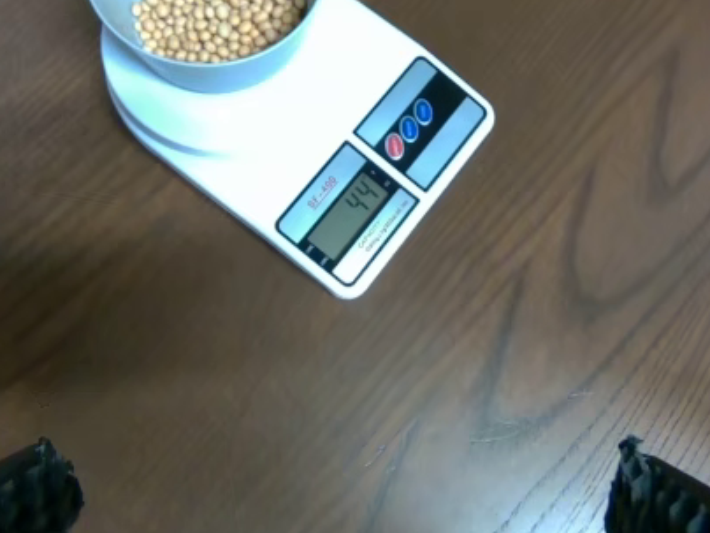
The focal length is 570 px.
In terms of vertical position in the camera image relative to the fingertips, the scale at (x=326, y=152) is further up.
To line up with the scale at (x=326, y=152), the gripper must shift left.
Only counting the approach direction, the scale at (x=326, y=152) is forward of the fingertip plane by 259 millimeters.
